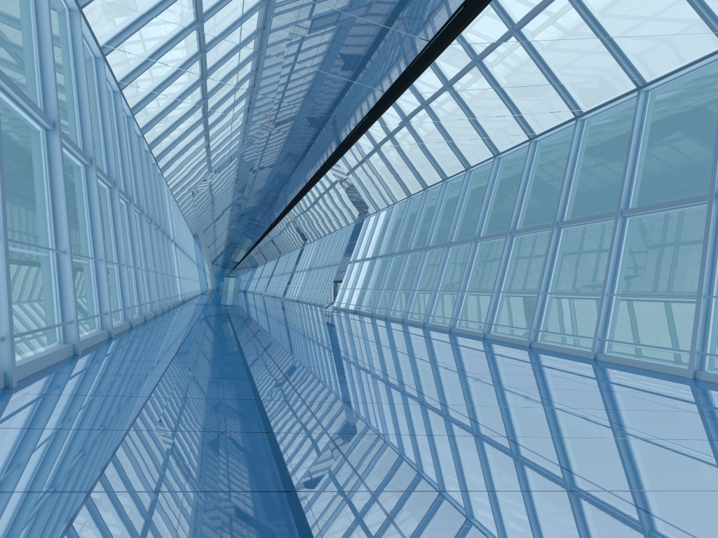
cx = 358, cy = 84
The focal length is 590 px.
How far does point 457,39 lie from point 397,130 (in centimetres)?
465

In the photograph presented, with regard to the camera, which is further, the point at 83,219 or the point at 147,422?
the point at 83,219

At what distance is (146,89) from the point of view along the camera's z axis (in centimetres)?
1193

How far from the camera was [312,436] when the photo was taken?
308 centimetres

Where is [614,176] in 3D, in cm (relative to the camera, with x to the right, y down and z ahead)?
(1812, 658, 4208)

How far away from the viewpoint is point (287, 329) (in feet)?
37.2

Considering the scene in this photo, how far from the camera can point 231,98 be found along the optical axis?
36.3 feet

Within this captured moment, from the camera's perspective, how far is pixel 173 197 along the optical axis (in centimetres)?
2396

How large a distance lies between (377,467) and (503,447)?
872 millimetres

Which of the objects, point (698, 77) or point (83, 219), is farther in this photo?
point (698, 77)

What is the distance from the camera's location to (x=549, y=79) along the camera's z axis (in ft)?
30.0

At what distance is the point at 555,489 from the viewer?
2435 millimetres

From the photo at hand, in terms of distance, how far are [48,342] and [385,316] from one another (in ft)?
33.4

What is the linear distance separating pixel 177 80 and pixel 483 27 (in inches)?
251

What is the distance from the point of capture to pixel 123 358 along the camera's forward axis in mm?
5685

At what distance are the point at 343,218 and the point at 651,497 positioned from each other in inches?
1092

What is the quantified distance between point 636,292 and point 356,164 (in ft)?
107

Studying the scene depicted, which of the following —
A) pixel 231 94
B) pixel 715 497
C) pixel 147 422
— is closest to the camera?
pixel 715 497

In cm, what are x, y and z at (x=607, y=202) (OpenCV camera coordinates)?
(1706, 810, 4074)

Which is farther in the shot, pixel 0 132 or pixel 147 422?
pixel 0 132

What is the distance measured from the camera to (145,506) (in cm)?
198

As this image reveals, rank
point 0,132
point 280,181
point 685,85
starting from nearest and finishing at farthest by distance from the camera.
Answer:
1. point 0,132
2. point 280,181
3. point 685,85

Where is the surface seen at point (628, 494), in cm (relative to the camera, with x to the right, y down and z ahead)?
(110, 168, 242)
